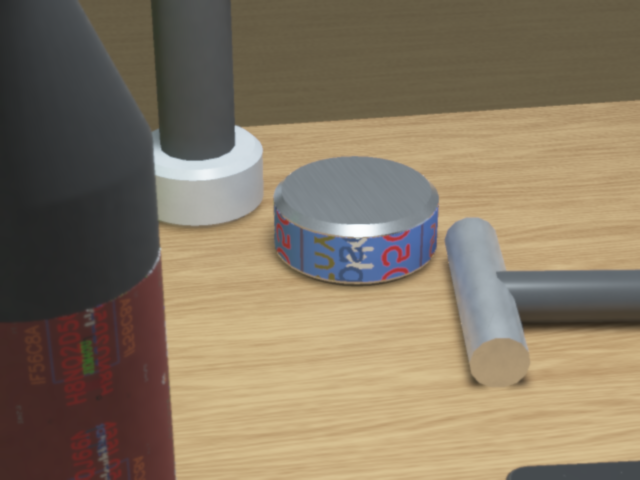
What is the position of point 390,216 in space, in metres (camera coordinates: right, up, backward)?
(0.035, 0.012, -0.666)

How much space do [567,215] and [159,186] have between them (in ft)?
0.731

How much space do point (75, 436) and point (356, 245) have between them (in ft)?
0.934

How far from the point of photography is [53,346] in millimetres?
378

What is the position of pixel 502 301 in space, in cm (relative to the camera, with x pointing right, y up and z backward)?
(8.3, -2.8, -61.5)

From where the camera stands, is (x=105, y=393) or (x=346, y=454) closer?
(x=105, y=393)

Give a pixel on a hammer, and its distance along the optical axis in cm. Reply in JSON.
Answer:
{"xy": [523, 300], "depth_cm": 63.0}

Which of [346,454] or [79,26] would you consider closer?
[79,26]

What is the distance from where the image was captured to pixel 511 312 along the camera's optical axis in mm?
610

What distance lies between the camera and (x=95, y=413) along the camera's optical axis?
39.4 centimetres

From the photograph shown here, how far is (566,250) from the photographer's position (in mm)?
707

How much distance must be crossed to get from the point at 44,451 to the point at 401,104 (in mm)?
2469

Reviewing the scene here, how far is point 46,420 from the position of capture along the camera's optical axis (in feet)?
1.276

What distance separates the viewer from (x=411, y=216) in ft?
2.190

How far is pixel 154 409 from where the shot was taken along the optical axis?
41.5cm

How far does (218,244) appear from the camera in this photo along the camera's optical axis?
71.3cm

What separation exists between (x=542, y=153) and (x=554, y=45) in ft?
7.806

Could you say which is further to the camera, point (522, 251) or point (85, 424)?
point (522, 251)
